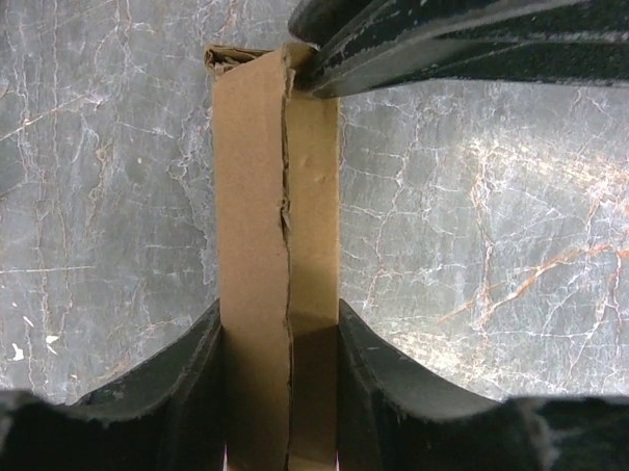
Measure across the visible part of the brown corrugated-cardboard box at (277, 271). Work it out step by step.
True size ≈ 3.0 cm
Endpoints: (219, 274), (338, 268)
Size in pixels = √((338 − 219)² + (274 − 268)²) = 119 px
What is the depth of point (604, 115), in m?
0.217
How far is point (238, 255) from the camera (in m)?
0.111
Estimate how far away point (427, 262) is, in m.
0.238
